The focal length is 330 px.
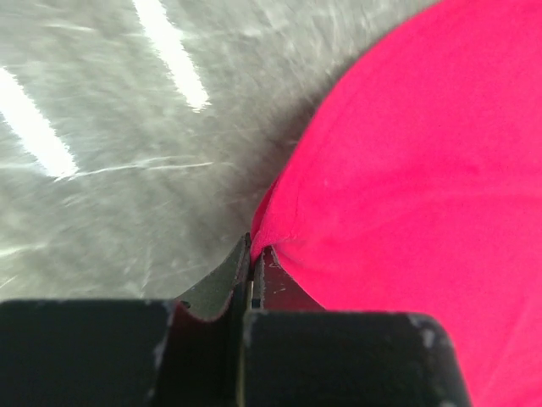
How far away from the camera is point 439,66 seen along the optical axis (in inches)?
8.65

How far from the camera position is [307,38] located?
19.7cm

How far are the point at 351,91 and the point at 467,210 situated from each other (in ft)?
0.43

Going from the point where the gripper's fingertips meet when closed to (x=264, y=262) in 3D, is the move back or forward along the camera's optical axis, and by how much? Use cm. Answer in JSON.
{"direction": "back", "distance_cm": 4.0}

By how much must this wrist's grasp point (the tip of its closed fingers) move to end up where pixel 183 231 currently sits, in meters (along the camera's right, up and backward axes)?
(-0.047, 0.002, -0.052)

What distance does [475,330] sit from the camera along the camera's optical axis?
285mm

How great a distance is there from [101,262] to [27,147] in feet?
0.23

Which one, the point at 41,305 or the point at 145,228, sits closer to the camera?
the point at 41,305

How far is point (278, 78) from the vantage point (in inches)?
7.74

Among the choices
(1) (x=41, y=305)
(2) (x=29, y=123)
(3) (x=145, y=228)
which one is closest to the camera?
(1) (x=41, y=305)

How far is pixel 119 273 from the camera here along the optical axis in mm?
194

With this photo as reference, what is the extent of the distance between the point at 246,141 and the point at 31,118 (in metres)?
0.11

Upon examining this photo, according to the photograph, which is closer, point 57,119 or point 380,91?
point 57,119

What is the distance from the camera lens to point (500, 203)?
0.25 m

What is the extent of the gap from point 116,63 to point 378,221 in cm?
18.7

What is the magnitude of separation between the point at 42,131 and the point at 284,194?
0.13 metres

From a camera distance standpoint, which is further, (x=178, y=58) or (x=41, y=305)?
(x=178, y=58)

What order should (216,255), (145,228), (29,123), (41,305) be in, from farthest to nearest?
(216,255) → (145,228) → (29,123) → (41,305)

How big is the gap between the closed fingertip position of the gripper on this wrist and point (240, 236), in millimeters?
67

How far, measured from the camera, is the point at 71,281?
0.19 metres

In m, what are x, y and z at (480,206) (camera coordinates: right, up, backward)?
(0.160, -0.001, -0.249)

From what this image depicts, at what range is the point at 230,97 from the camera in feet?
0.62

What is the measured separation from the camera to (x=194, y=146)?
190 mm

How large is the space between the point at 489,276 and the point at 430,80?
16.8 cm

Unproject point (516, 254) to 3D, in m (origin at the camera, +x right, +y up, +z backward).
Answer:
(0.204, -0.041, -0.271)

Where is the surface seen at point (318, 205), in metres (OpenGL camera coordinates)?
(0.032, 0.000, -0.217)

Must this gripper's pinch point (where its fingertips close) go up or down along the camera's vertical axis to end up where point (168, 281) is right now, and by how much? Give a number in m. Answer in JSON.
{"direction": "down", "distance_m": 0.030}
